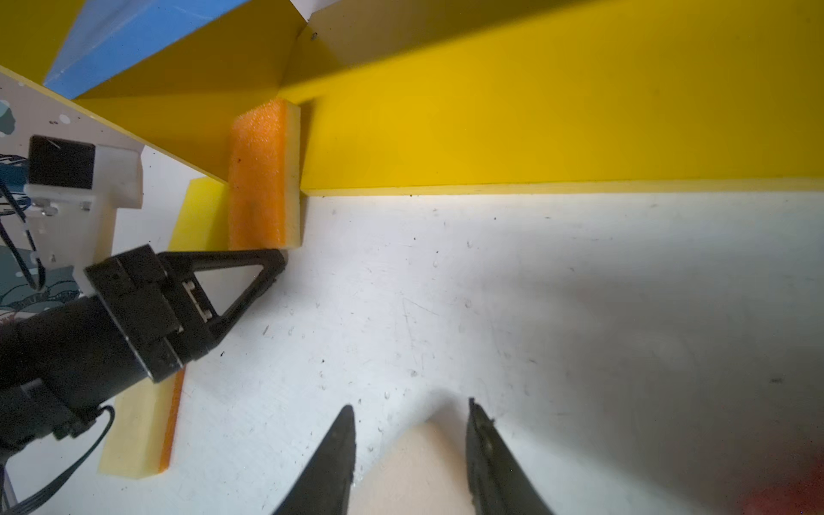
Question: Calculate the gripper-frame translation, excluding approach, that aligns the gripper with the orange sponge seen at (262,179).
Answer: Translate 12.0 cm left and 3.1 cm up.

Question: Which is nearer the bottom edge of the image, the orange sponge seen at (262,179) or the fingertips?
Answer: The fingertips are nearer the bottom of the image than the orange sponge seen at (262,179).

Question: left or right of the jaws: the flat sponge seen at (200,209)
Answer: For the flat sponge seen at (200,209), it's left.

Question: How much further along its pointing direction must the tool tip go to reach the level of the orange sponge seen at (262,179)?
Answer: Approx. 17.9 cm.

